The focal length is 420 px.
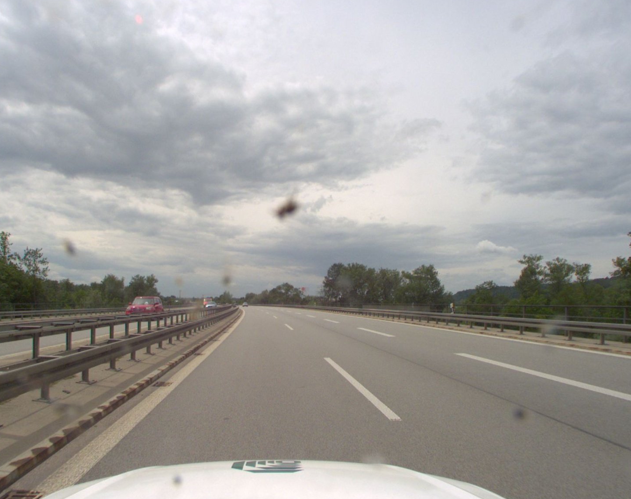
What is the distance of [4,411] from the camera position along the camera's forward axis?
4.45 metres

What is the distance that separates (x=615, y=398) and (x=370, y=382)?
349 centimetres

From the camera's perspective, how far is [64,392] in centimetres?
568

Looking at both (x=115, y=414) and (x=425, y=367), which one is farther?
(x=425, y=367)

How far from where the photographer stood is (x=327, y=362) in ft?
33.2

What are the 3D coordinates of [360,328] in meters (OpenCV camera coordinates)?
(2.19, 4.13, 22.35)

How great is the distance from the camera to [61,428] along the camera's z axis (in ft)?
13.9

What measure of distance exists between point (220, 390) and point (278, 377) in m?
1.48

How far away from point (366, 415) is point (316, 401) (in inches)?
36.4

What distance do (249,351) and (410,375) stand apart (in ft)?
18.1

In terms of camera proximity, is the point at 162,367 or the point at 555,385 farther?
the point at 162,367

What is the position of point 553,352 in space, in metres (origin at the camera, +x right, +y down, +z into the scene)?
(6.09, 2.71, 11.74)

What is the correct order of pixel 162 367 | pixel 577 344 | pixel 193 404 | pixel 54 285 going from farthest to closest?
pixel 54 285 > pixel 577 344 > pixel 162 367 > pixel 193 404

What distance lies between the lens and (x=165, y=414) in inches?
209

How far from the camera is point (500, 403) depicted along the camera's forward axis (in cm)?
620

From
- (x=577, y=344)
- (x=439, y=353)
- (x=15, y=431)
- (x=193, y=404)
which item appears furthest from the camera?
(x=577, y=344)

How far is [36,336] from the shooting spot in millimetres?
7179

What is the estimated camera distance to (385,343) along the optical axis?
14.6m

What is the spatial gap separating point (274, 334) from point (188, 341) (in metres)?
5.44

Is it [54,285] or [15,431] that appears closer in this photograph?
[15,431]

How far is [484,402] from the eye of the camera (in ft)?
20.3

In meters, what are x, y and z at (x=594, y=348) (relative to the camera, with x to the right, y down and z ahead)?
(7.59, 2.77, 12.63)

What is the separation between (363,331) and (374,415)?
15.4 m
